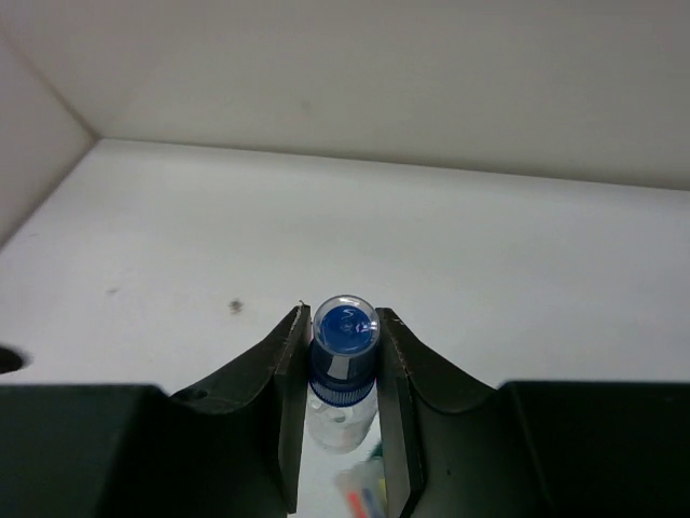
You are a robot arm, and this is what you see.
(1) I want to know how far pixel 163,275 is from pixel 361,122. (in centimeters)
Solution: approx. 33.3 centimeters
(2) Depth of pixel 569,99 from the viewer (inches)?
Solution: approx. 16.6 inches
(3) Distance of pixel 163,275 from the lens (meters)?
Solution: approx. 0.571 meters
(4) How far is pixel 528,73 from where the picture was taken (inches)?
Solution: approx. 16.4 inches
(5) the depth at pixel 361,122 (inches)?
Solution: approx. 21.6 inches
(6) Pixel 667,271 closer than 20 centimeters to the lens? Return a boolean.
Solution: false
